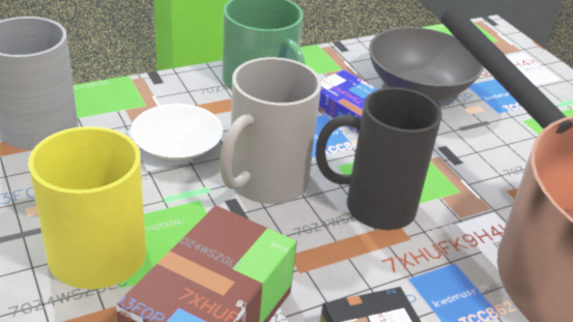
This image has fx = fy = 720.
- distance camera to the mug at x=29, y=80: 671 mm.
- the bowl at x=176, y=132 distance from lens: 755 mm.
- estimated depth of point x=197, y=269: 526 mm.
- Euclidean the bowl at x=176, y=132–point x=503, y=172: 346 mm.
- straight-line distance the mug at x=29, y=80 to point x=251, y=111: 214 mm.
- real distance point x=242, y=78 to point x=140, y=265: 194 mm.
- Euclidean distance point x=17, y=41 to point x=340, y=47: 399 mm.
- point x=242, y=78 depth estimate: 667 mm.
